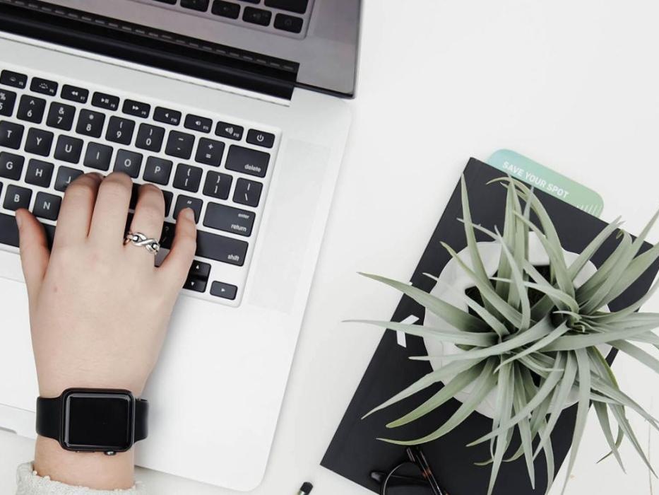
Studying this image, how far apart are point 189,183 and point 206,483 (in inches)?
9.3

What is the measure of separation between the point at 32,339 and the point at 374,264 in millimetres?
271

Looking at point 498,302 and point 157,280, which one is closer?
point 498,302

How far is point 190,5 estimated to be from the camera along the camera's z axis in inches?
20.6

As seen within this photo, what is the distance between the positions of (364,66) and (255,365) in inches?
10.0

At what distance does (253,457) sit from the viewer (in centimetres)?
58

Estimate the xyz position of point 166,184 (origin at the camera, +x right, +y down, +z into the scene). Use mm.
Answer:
(-125, -49, 573)

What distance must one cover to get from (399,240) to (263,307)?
0.12 metres

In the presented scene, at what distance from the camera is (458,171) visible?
619 mm

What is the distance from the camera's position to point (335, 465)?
1.96 feet

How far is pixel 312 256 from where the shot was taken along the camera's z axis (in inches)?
22.9

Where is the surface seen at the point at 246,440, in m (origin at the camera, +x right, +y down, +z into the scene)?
(-0.06, 0.15, 0.58)

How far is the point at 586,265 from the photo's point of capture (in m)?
0.49

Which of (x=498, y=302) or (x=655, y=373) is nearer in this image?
(x=498, y=302)

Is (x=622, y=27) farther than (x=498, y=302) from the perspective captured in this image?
Yes

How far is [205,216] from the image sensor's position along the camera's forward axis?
57 cm

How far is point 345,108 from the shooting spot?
597mm

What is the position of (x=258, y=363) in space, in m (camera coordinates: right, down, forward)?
(-0.06, 0.09, 0.58)

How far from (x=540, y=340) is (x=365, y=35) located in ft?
1.01

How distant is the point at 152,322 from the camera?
21.8 inches

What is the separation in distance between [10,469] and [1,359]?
0.31 feet
